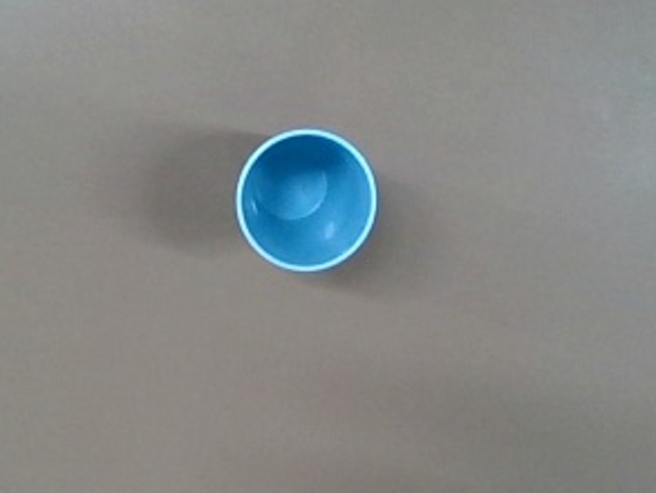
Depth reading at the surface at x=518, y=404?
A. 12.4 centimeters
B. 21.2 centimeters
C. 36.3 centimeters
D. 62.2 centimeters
D
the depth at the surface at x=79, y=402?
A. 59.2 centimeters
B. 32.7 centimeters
A
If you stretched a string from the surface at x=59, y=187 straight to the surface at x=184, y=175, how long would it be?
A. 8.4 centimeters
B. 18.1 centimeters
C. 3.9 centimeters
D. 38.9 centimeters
A
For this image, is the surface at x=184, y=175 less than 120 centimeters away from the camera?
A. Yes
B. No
A
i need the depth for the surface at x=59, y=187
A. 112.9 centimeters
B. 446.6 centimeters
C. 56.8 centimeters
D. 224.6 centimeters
C
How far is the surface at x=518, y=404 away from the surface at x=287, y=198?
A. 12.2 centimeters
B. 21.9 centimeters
B
